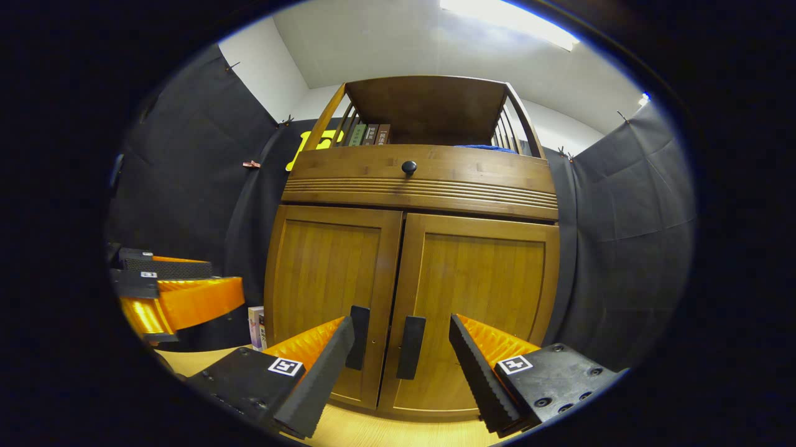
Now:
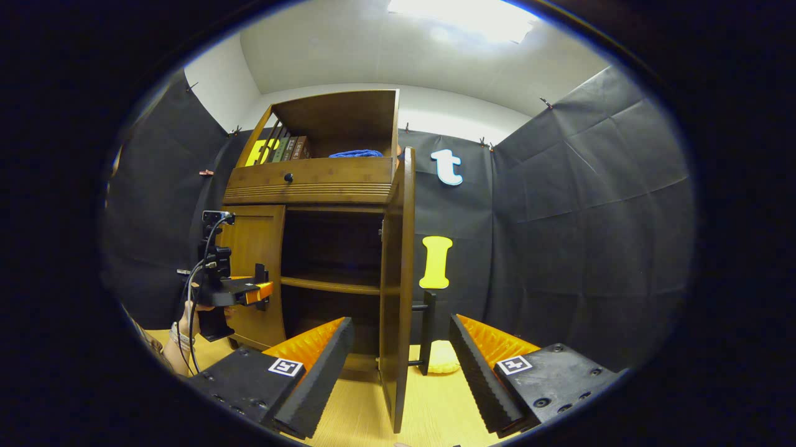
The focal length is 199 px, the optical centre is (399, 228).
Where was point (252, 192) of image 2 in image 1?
[338, 187]
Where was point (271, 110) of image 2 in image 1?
[344, 91]
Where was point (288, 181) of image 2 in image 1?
[407, 173]
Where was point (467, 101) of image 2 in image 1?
[530, 106]
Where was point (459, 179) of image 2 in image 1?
hidden
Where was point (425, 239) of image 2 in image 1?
hidden
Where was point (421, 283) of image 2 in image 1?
hidden
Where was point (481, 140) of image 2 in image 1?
[560, 150]
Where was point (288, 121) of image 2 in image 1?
[364, 107]
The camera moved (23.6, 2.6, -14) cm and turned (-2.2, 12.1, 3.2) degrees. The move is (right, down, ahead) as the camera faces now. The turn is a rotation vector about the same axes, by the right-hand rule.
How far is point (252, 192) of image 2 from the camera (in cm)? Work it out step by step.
Same point in image 1: (338, 187)
Lens distortion: too large to triangulate
Depth by eye ≈ 46.0 cm
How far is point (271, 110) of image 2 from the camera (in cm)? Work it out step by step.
Same point in image 1: (344, 91)
Lens distortion: too large to triangulate
Depth by eye ≈ 61.8 cm
